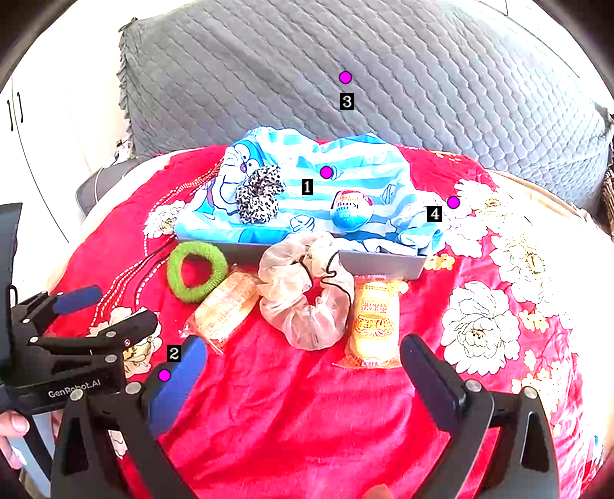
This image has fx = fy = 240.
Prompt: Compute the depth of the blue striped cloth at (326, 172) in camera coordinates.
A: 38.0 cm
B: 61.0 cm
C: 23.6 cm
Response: A: 38.0 cm

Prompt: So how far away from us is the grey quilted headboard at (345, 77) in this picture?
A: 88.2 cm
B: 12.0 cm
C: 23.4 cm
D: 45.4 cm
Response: D: 45.4 cm

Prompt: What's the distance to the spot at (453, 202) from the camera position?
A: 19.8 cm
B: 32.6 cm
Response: B: 32.6 cm

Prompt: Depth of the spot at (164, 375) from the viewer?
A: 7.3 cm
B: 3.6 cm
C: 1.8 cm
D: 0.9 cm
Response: A: 7.3 cm

